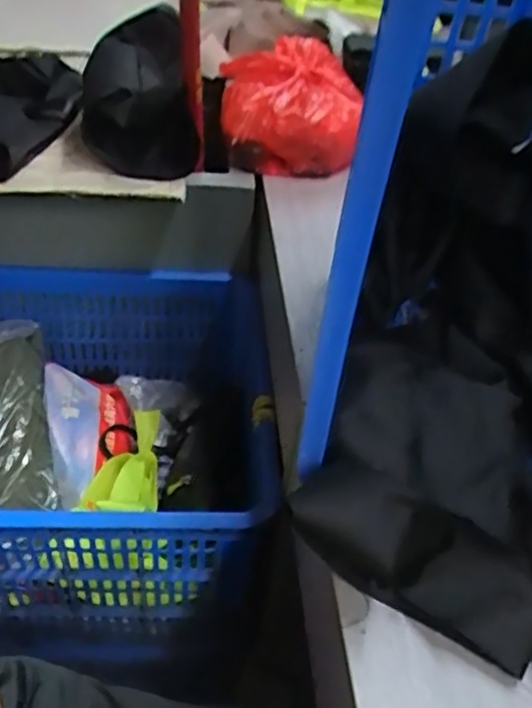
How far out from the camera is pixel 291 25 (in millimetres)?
1037

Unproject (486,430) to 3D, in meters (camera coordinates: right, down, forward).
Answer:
(0.163, 0.057, 0.485)

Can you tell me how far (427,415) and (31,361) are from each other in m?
0.586

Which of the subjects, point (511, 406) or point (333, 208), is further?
point (333, 208)

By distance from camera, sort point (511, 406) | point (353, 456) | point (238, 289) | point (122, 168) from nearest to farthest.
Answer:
point (353, 456) → point (511, 406) → point (122, 168) → point (238, 289)

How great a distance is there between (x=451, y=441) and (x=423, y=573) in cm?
10.6

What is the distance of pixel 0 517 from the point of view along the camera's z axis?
1.936 ft

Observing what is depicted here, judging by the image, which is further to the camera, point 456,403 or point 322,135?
point 322,135

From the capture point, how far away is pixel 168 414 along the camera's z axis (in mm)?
1023

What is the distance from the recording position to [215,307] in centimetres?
90.8

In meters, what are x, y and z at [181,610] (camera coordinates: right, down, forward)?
(-0.100, 0.306, 0.758)

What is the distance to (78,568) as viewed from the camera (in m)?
0.677

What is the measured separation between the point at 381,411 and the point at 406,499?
0.288ft

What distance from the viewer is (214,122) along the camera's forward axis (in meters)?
0.906

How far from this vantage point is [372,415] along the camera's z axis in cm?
47.0

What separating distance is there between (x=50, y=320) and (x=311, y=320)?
480 mm

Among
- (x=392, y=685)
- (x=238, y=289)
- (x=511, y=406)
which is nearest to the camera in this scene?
(x=392, y=685)

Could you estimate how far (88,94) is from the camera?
0.794 m

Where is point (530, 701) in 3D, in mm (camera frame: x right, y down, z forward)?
(158, 208, 390)

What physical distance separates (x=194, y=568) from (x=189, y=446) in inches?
11.78

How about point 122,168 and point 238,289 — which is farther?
point 238,289

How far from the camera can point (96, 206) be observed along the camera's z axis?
0.770 m

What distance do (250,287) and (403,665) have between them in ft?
1.771
